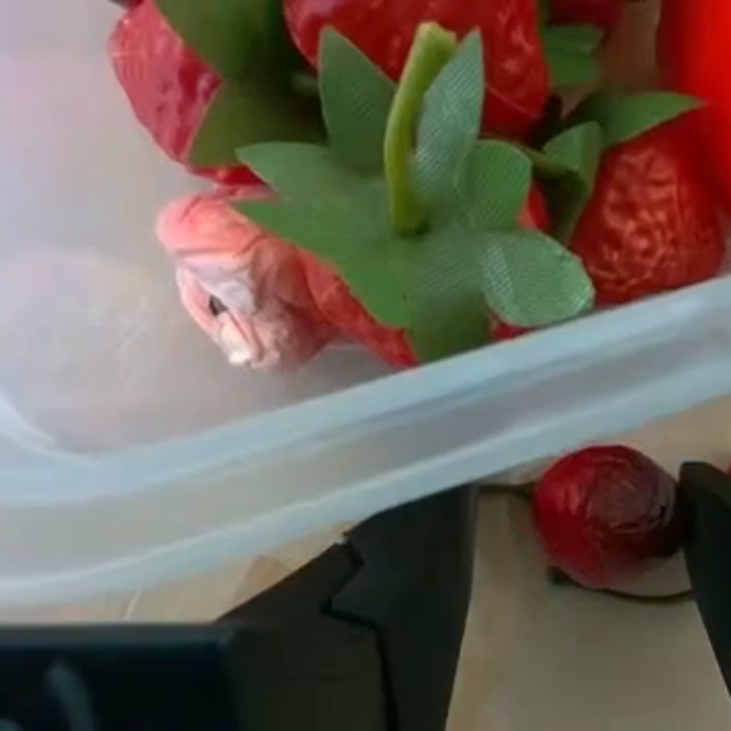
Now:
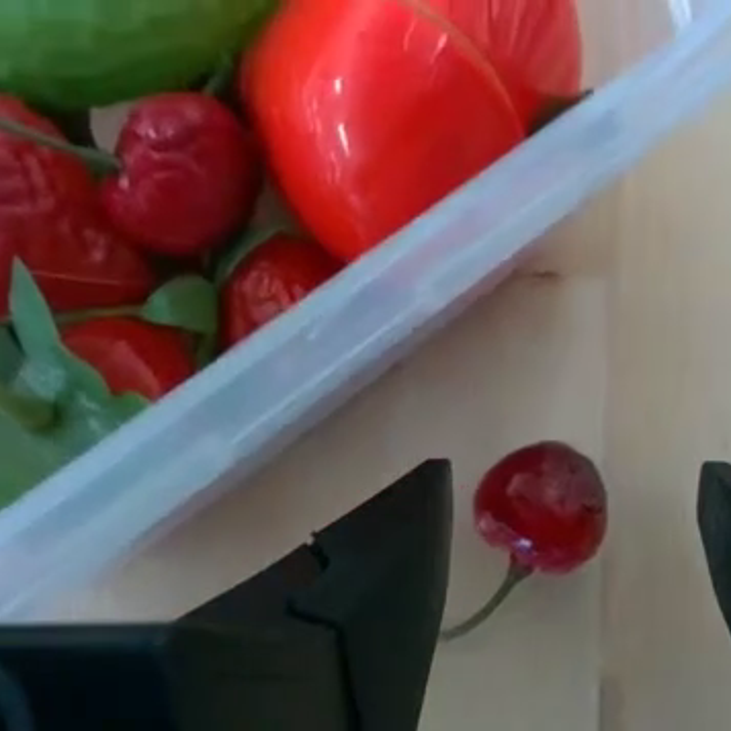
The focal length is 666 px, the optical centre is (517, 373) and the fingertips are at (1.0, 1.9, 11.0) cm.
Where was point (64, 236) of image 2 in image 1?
[498, 27]
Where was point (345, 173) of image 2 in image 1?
out of view
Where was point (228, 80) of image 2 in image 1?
out of view
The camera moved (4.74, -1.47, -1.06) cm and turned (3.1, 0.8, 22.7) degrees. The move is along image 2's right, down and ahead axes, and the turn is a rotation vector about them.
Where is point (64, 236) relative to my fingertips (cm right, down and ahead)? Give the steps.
In image 1: (498, 27)
Lens distortion: small
Without the rotation = (498, 27) rotated by (-3.1, -0.8, -22.7) degrees = (367, 105)
Parallax in x = 367 - 64 = 303 px
Pixels from centre = 367 - 517 = -150 px
Depth = (focal length * move right - pixels from centre * move ahead) / parallax = (666 * 4.74 - (-150) * (-1.06)) / 303 = (3156.84 - 159) / 303 = 2997.84 / 303 = 9.9 cm
Right of the camera = (x - centre x) * depth / focal length = (64 - 517) * 9.9 / 666 = -6.7 cm
Down from the camera = (y - centre y) * depth / focal length = (236 - 373) * 9.9 / 666 = -2.0 cm
Offset = (right, down, depth) - fingertips = (-6.7, -2.0, 9.9) - (1.0, 1.9, 11.0) = (-7.7, -3.9, -1.1) cm
Between the fingers? no
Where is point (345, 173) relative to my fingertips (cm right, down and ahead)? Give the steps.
In image 1: out of view, so can't triangulate
Depth ≈ 9.4 cm
Right of the camera = (x - centre x) * depth / focal length = (345 - 517) * 9.4 / 666 = -2.4 cm
Down from the camera = (y - centre y) * depth / focal length = (173 - 373) * 9.4 / 666 = -2.8 cm
Offset = (right, down, depth) - fingertips = (-2.4, -2.8, 9.4) - (1.0, 1.9, 11.0) = (-3.4, -4.7, -1.6) cm
Between the fingers? no
